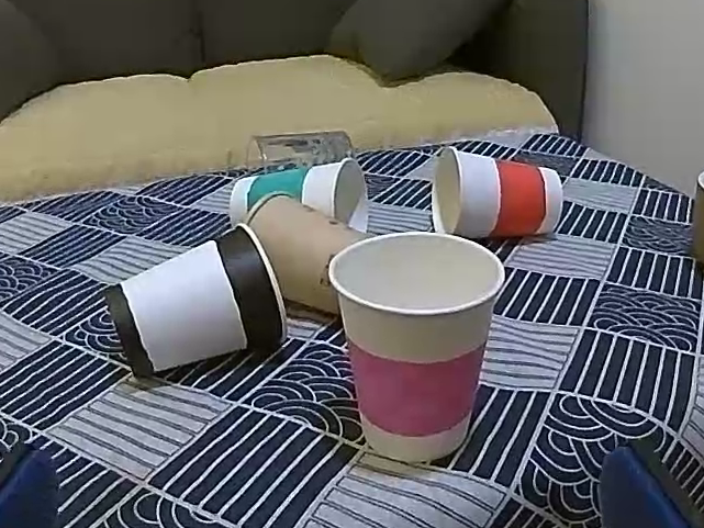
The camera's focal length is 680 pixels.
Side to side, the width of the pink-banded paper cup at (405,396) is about 6 cm.
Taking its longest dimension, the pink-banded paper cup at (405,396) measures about 11 cm.
